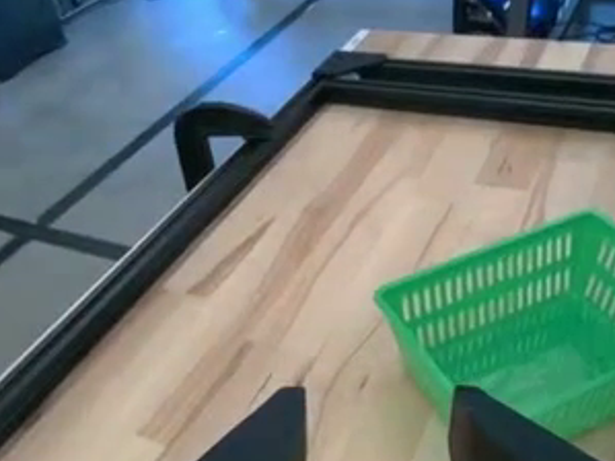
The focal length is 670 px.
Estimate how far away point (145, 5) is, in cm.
374.6
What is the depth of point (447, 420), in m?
0.357
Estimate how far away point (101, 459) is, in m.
0.376
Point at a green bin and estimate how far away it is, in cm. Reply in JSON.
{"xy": [560, 320], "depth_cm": 41.0}
